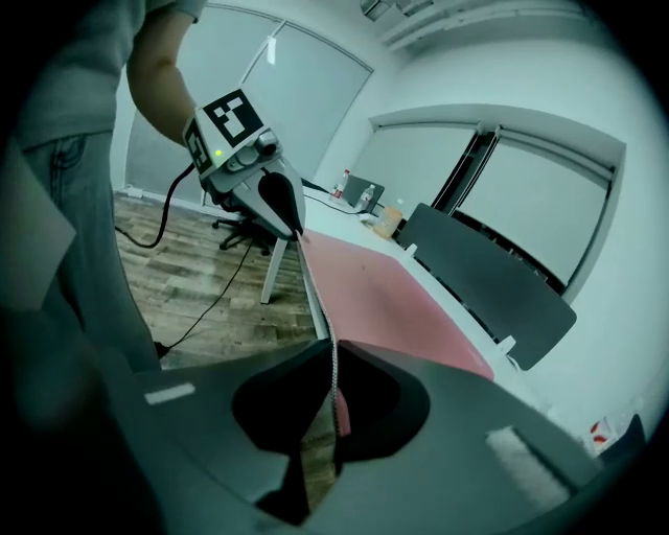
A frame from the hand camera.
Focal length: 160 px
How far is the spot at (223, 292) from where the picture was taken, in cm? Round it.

About 90 cm.

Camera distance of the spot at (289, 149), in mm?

About 1456 mm.

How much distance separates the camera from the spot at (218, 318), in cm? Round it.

About 76 cm.

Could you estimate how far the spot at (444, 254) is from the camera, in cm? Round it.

About 58 cm.

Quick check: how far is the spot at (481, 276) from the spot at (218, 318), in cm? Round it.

About 127 cm.

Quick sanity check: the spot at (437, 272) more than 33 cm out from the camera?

Yep.

